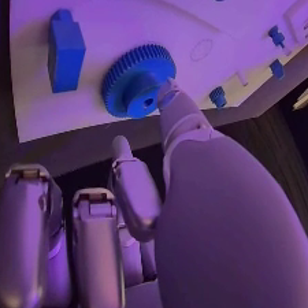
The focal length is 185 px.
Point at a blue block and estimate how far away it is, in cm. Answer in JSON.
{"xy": [66, 49], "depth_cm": 5.9}
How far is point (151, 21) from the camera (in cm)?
9.6
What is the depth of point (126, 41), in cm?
10.1
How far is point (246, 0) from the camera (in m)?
0.106
